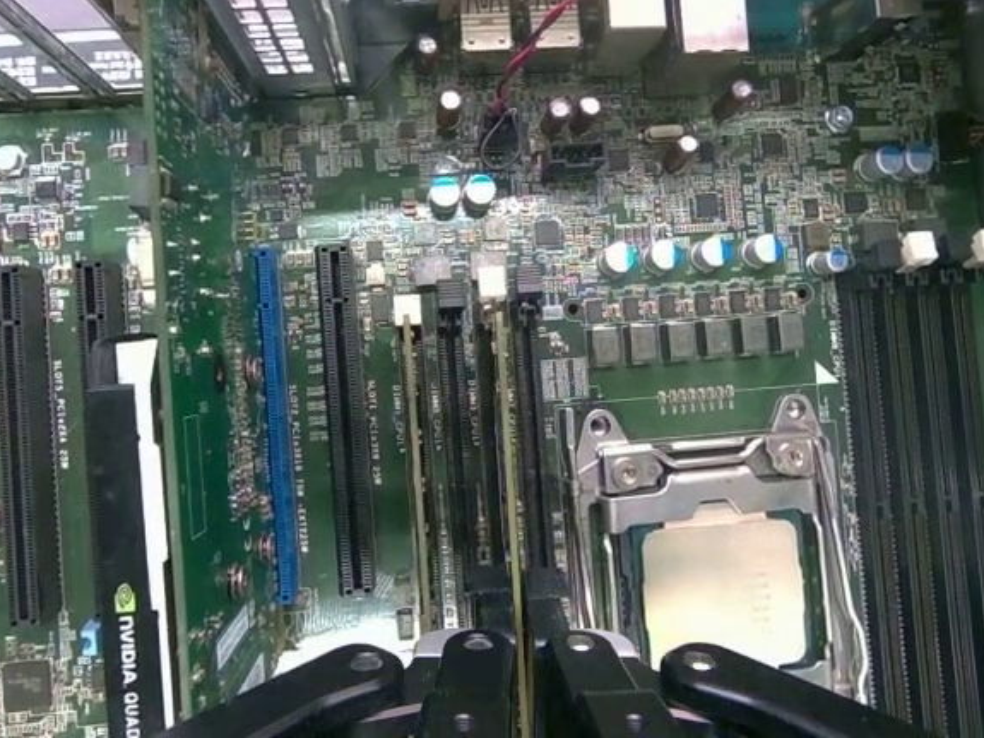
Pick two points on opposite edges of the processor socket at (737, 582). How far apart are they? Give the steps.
True size ≈ 4.4 cm
Endpoints: (644, 585), (803, 581)
Apparent size = √((803 - 644)² + (585 - 581)²) = 159 px
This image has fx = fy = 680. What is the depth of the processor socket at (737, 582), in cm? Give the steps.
Distance = focal length · true size / apparent size = 680 · 4.4 / 159 = 18.8 cm
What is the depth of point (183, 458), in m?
0.113
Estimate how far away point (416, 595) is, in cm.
17.7
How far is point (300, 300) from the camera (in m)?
0.182
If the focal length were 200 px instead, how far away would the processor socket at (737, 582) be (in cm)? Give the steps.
Distance = focal length · true size / apparent size = 200 · 4.4 / 159 = 5.5 cm
